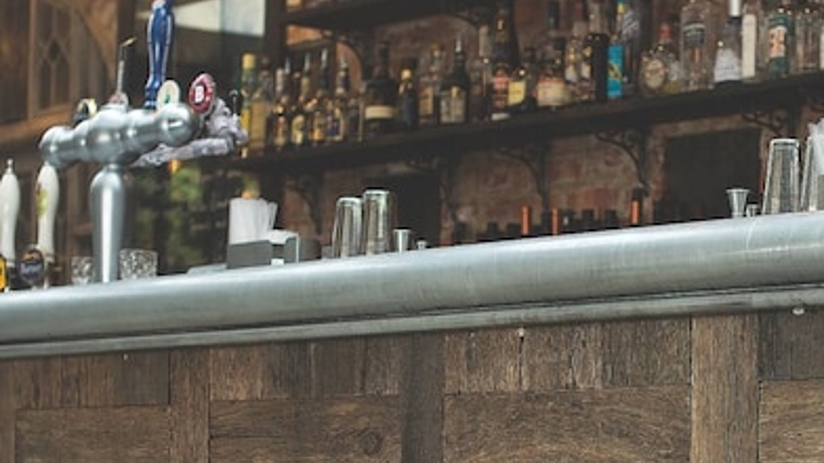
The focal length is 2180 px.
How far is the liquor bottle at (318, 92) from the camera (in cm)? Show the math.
Endpoints: (320, 50), (316, 144)
Physical size: about 31.2 cm
Size in pixels = sqrt((320 - 316)^2 + (144 - 50)^2) = 94 px
Depth = focal length * physical size / size in pixels = 2180 * 31.2 / 94 = 723.6 cm
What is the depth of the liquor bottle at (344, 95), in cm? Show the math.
Endpoints: (342, 57), (335, 141)
Physical size: about 27.7 cm
Size in pixels = sqrt((342 - 335)^2 + (141 - 57)^2) = 84 px
Depth = focal length * physical size / size in pixels = 2180 * 27.7 / 84 = 718.9 cm
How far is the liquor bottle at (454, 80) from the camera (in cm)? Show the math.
Endpoints: (458, 37), (452, 125)
Physical size: about 27.4 cm
Size in pixels = sqrt((458 - 452)^2 + (125 - 37)^2) = 88 px
Depth = focal length * physical size / size in pixels = 2180 * 27.4 / 88 = 678.8 cm
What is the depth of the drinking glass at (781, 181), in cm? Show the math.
Endpoints: (781, 137), (780, 214)
Physical size: about 11.5 cm
Size in pixels = sqrt((781 - 780)^2 + (214 - 137)^2) = 77 px
Depth = focal length * physical size / size in pixels = 2180 * 11.5 / 77 = 325.6 cm
